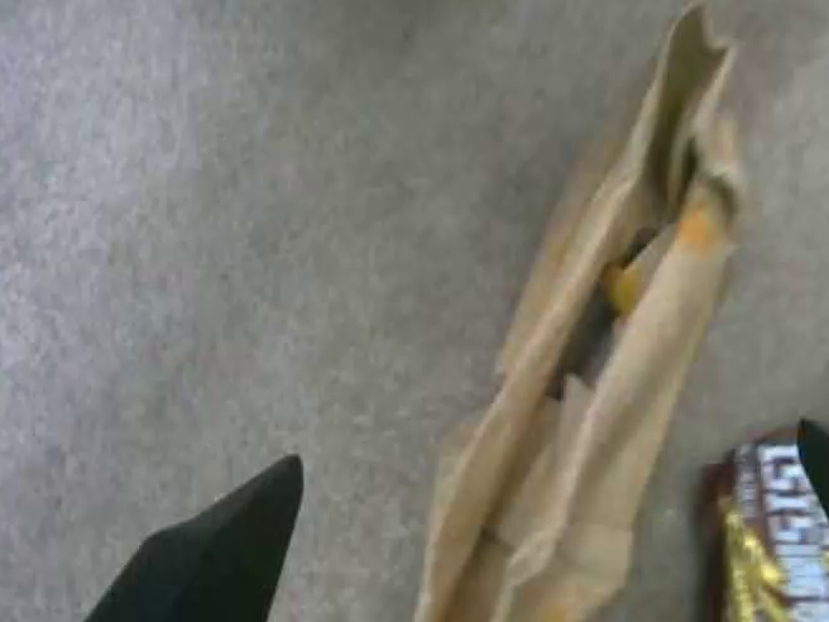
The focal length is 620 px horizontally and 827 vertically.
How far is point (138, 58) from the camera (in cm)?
31.9
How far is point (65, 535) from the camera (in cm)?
26.2
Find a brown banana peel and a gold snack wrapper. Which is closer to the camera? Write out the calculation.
Brown banana peel: pixel (584, 406), depth ~ 23.3 cm
Gold snack wrapper: pixel (800, 598), depth ~ 21.2 cm
Depths: 21.2 < 23.3
Closer to the camera: gold snack wrapper
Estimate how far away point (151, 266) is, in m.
0.29
